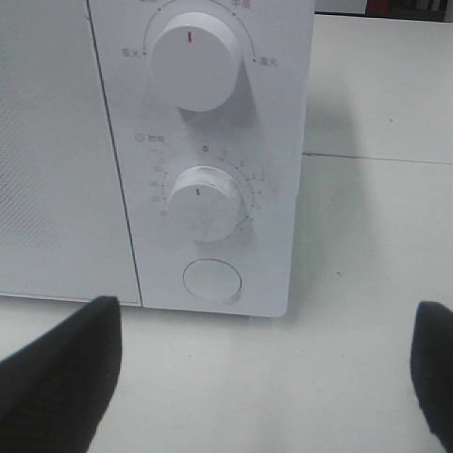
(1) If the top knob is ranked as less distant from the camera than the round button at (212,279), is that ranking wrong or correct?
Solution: Correct.
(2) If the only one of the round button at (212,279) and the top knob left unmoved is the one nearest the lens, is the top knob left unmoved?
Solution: Yes.
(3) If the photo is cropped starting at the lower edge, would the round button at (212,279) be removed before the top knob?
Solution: Yes.
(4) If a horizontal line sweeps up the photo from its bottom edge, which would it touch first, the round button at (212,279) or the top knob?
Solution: The round button.
